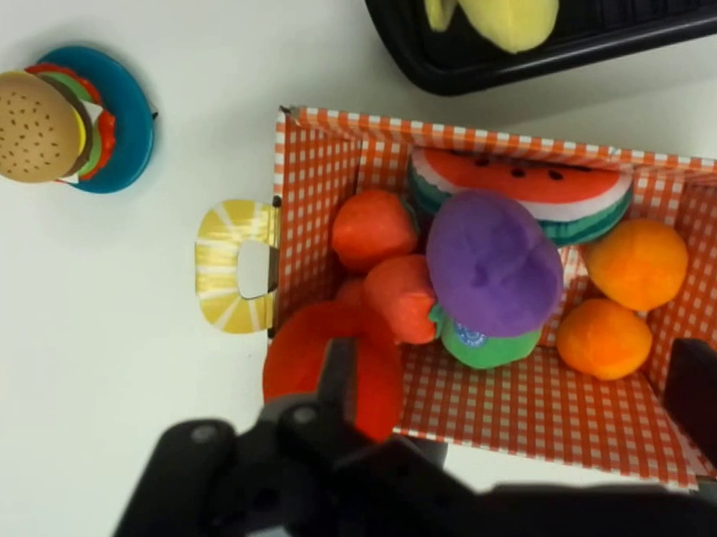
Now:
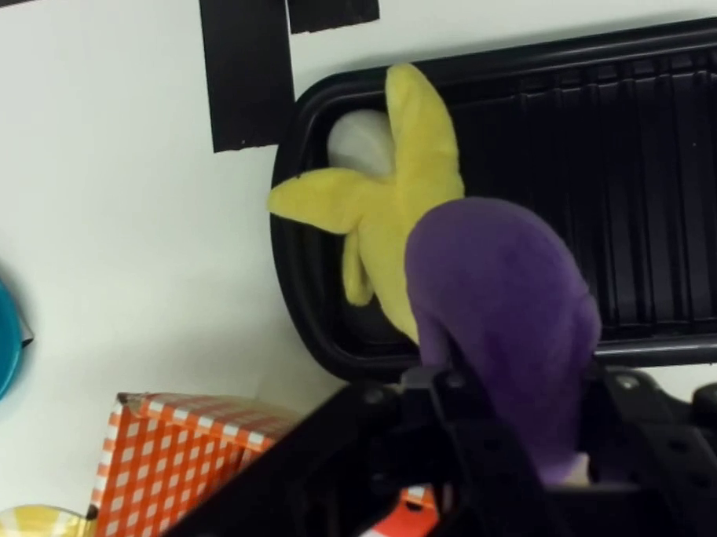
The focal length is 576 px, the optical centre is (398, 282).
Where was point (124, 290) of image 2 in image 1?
[228, 56]
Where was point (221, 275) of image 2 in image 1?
[311, 26]
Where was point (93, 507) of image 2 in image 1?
[276, 198]
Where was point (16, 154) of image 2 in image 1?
out of view
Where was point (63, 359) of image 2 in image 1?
[188, 126]
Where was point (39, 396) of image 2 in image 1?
[175, 162]
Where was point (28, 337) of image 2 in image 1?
[154, 111]
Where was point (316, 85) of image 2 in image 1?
out of view
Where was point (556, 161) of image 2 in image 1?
out of view
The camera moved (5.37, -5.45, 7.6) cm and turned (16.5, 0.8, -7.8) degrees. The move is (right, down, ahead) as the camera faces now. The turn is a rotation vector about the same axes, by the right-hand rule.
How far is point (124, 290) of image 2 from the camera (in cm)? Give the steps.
Match in image 1: (228, 56)
Lens distortion: small
Corrected for the turn = (228, 56) rotated by (-16.5, -0.8, 7.8) degrees = (251, 212)
Parallax in x = 251 - 124 = 127 px
Pixels from centre = 251 - 398 = -147 px
Depth = (focal length * move right - pixels from centre * move ahead) / parallax = (576 * 5.37 - (-147) * 7.6) / 127 = (3093.12 - (-1117.2)) / 127 = 4210.32 / 127 = 33.2 cm
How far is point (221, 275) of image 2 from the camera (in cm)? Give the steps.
Match in image 1: (311, 26)
Lens distortion: small
Corrected for the turn = (311, 26) rotated by (-16.5, -0.8, 7.8) degrees = (332, 197)
Parallax in x = 332 - 221 = 111 px
Pixels from centre = 332 - 398 = -66 px
Depth = (focal length * move right - pixels from centre * move ahead) / parallax = (576 * 5.37 - (-66) * 7.6) / 111 = (3093.12 - (-501.6)) / 111 = 3594.72 / 111 = 32.4 cm
